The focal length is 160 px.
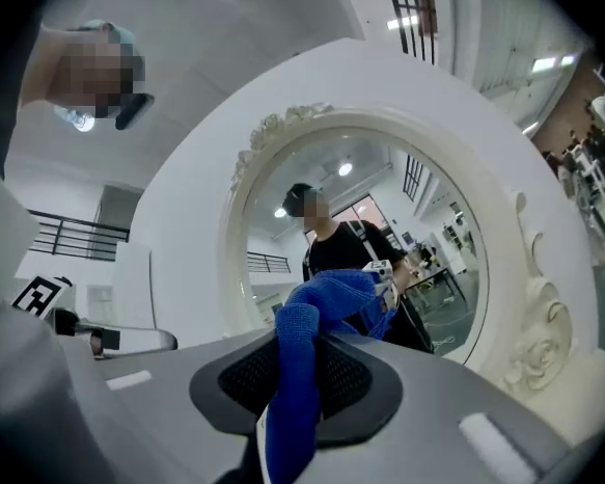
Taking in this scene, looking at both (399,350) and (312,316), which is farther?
(312,316)

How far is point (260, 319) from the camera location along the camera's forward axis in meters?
0.334

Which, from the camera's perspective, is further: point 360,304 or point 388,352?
point 360,304

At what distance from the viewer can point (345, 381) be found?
61 millimetres

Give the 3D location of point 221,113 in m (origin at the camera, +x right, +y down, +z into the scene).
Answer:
(-0.444, -0.721, 0.682)

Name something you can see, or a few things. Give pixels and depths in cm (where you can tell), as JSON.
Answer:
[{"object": "cloth", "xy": [302, 337], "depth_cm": 8.3}, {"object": "mirror", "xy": [382, 219]}]

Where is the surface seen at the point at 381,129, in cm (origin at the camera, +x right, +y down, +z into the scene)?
(14.4, -20.6, 23.7)

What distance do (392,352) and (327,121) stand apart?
1.236 feet

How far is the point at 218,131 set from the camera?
63.1cm

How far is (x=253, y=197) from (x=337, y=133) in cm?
25.5

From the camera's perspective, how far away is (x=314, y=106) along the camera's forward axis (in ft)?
0.921

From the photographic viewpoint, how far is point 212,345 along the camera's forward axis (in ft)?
0.216

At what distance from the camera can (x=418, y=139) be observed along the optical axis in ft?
0.639

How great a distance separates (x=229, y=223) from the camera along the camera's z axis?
0.360m

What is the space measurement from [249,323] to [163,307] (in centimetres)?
74.5

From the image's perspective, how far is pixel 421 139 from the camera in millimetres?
190

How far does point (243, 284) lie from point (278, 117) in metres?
0.402

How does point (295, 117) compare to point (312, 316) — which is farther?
point (295, 117)
